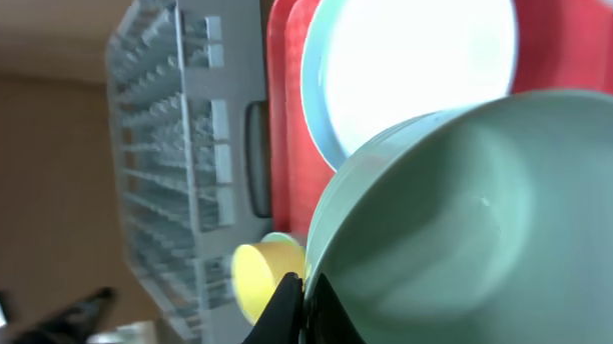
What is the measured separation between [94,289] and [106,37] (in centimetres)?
63.3

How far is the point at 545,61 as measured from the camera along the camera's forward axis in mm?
179

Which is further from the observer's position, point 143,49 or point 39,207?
point 39,207

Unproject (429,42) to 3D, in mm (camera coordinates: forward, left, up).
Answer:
(222, -84, 89)

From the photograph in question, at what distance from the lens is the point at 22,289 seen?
0.75 metres

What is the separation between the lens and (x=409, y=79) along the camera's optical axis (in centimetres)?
23.9

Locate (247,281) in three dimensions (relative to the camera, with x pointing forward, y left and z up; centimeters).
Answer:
(30.8, 5.6, -10.4)

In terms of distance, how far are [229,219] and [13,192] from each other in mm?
671

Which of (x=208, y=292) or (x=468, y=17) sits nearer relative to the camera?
(x=468, y=17)

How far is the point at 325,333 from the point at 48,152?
947mm

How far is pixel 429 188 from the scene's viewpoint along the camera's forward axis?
116 mm

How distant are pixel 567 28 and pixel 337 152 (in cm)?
18.1

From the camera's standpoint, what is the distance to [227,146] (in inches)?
15.19

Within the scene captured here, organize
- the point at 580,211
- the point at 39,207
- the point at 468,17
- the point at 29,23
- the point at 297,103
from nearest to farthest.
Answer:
the point at 580,211, the point at 468,17, the point at 297,103, the point at 29,23, the point at 39,207

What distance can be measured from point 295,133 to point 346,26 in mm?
128

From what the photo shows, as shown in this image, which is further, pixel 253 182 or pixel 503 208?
pixel 253 182

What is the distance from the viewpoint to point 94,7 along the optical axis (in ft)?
2.04

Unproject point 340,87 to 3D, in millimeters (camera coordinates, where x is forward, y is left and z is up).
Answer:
(296, -31, 77)

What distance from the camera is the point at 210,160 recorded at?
37.8cm

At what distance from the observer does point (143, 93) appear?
1.850 feet

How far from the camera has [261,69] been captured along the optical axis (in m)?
0.40

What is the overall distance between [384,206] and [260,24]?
350 mm

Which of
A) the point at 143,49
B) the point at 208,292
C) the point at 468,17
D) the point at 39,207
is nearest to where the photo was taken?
the point at 468,17
